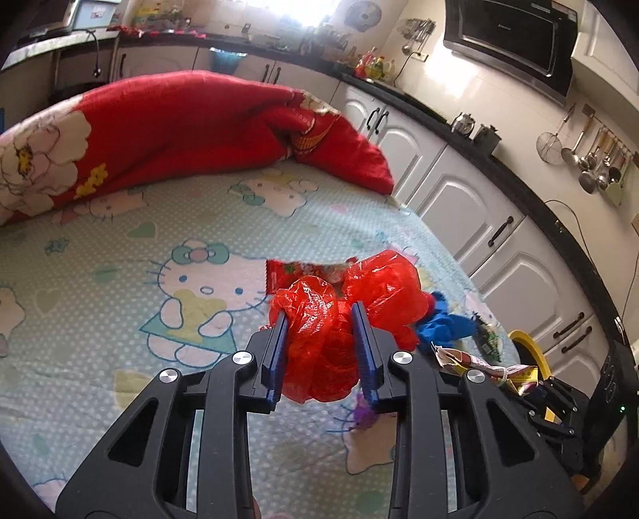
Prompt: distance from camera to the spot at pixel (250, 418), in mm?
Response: around 128 mm

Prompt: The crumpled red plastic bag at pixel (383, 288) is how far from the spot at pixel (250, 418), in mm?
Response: around 118 mm

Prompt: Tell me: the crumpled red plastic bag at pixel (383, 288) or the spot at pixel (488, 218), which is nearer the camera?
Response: the crumpled red plastic bag at pixel (383, 288)

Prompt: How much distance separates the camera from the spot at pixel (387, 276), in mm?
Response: around 132 mm

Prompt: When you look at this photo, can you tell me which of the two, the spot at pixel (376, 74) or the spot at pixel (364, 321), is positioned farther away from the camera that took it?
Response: the spot at pixel (376, 74)

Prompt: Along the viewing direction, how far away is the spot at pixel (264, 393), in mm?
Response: around 65 mm

